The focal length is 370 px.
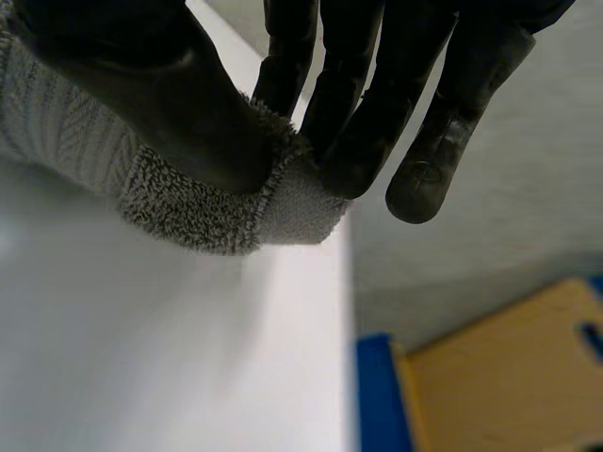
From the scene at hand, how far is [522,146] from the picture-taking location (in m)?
0.630

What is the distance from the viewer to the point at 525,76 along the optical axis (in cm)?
53.9

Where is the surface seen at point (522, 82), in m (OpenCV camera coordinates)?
(0.332, -0.208, 0.545)

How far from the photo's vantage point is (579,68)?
525 mm

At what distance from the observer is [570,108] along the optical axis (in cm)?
57.4

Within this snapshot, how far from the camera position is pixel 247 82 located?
1.569 feet

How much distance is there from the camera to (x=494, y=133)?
0.612m

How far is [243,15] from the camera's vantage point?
0.545 m

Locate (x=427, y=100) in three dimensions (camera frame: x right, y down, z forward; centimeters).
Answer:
(20.5, -19.5, 58.7)

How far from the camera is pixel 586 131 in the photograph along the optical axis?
60.3 cm

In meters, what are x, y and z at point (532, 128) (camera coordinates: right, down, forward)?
(0.385, -0.155, 0.604)

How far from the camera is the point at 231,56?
1.588 feet
